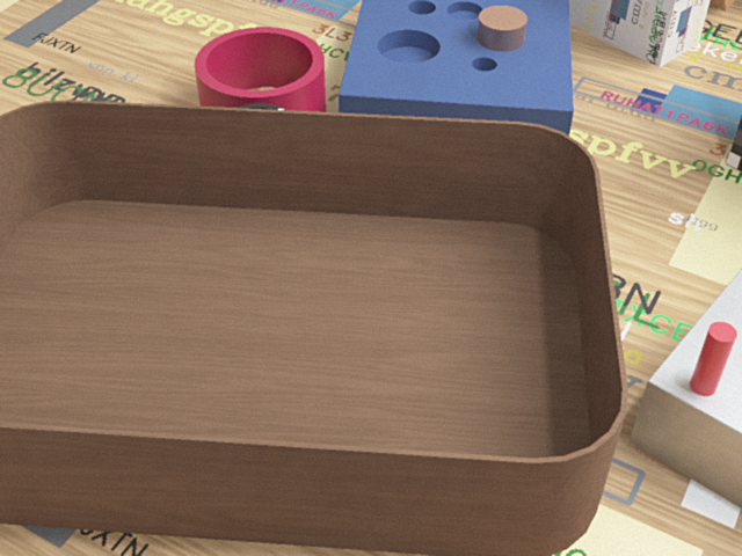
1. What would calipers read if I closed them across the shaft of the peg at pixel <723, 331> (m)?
0.013 meters
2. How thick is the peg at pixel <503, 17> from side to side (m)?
0.036 meters
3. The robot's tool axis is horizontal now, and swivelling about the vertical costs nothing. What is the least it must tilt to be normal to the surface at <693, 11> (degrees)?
0 deg
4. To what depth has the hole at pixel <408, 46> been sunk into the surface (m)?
0.015 meters
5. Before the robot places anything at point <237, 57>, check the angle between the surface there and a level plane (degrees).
90 deg
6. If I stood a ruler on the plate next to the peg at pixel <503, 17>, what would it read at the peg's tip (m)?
0.018 meters
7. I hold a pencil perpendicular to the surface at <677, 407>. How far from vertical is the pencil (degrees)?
90 deg
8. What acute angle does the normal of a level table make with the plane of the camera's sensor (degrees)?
44 deg
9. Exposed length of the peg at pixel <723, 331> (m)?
0.040 meters
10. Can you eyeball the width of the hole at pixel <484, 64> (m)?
0.019 meters
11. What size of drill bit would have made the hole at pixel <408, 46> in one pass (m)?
0.047 meters
